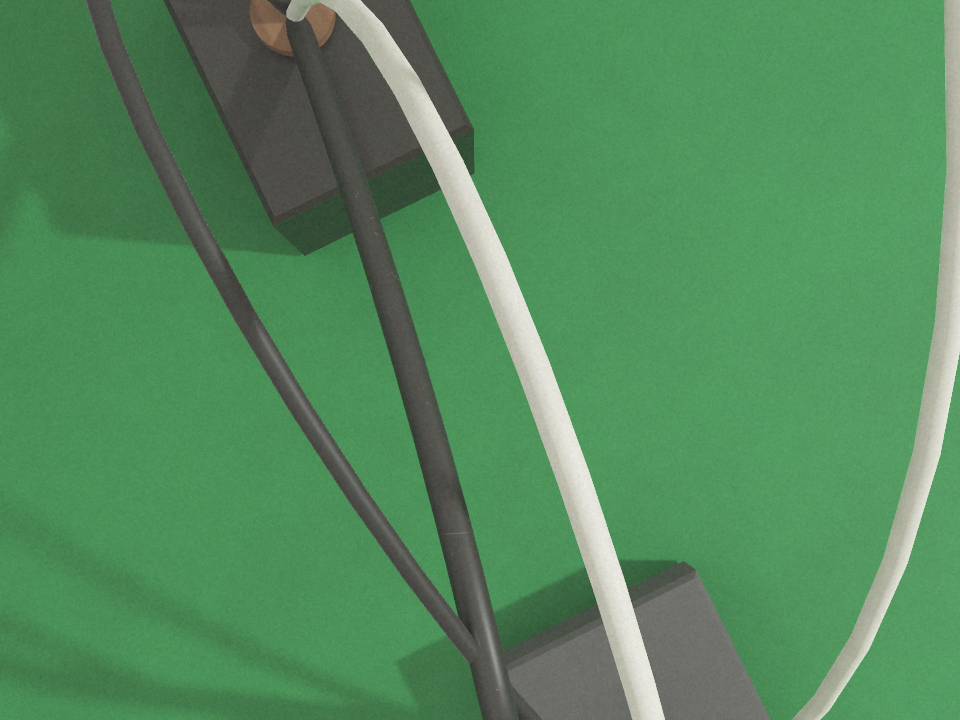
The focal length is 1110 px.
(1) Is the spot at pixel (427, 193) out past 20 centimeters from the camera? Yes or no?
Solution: Yes.
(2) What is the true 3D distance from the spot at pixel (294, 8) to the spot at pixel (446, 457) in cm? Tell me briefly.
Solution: ~14.8 centimeters
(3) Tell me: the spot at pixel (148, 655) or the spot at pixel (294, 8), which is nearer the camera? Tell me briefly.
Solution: The spot at pixel (294, 8).
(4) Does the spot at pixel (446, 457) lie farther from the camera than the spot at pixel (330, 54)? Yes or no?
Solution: No.
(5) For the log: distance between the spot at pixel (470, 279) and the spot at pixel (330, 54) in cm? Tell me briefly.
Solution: Estimated: 10.7 centimeters.
